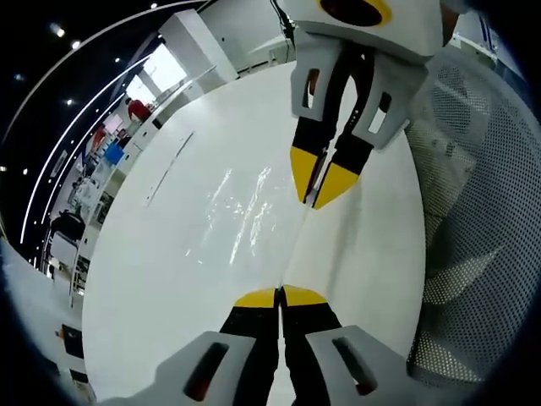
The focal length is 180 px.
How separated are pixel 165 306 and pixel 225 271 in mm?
142

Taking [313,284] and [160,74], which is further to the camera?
[160,74]

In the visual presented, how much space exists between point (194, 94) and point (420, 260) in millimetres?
3572

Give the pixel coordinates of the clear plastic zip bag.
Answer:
(241, 211)

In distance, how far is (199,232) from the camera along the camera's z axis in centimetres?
26.8

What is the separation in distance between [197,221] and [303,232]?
0.184 metres

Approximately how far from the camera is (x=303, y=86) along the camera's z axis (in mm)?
95

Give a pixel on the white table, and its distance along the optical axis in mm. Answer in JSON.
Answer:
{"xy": [152, 288], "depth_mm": 248}

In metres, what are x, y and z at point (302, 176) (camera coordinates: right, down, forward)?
(0.020, -0.020, 0.131)

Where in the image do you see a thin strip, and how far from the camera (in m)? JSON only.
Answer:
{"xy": [167, 169], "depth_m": 0.464}

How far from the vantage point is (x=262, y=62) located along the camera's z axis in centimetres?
366.2

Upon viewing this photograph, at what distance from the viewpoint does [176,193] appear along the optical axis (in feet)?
1.195

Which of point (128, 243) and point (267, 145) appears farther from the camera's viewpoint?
point (128, 243)

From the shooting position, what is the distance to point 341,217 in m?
0.190

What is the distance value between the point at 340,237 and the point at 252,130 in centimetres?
29.3

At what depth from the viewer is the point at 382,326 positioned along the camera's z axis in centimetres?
11.3

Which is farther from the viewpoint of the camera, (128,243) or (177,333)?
(128,243)

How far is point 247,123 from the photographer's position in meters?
0.395

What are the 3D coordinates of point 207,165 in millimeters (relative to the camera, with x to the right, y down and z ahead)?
(-146, -83, 363)

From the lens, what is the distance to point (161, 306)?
219 mm

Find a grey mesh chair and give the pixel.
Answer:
(482,211)
